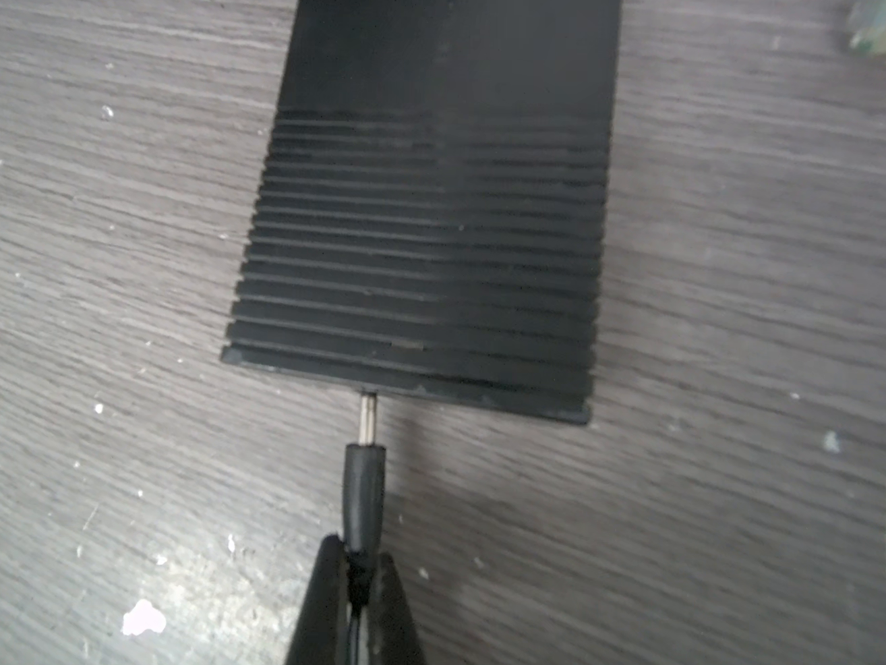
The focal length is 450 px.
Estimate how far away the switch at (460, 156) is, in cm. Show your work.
Real span ≈ 6.9 cm
Opposite edges: (269, 142), (607, 167)
Span in the image = √((607 - 269)² + (167 - 142)²) = 339 px
Depth = focal length × real span / span in the image = 450 × 6.9 / 339 = 9.2 cm
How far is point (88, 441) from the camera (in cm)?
12.0
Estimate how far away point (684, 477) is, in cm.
9.0
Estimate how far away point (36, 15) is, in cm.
15.4
